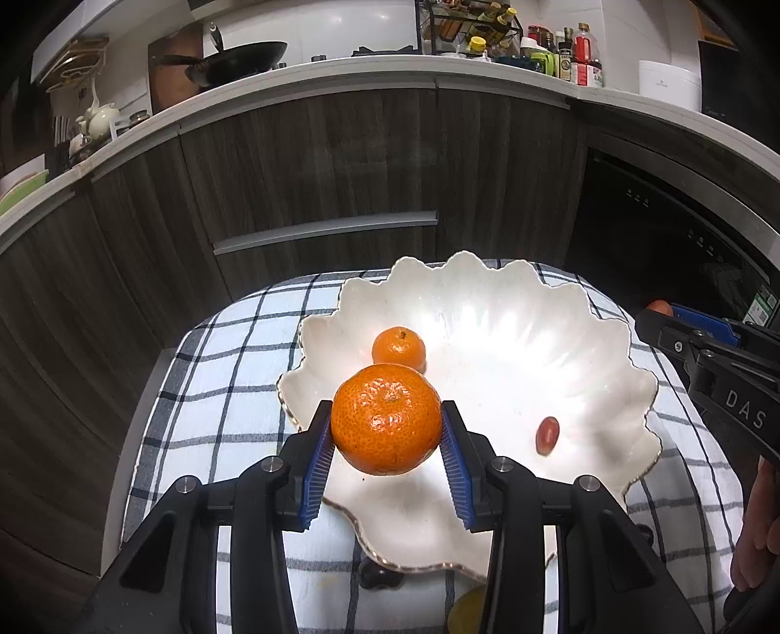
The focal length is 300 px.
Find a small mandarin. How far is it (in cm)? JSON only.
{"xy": [385, 412], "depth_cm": 9.8}
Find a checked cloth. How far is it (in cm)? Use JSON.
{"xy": [218, 417], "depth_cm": 23.8}
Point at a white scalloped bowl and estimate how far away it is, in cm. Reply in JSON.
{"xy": [516, 348], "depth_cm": 27.7}
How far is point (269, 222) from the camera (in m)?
0.654
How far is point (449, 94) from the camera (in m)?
0.485
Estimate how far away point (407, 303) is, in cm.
29.3
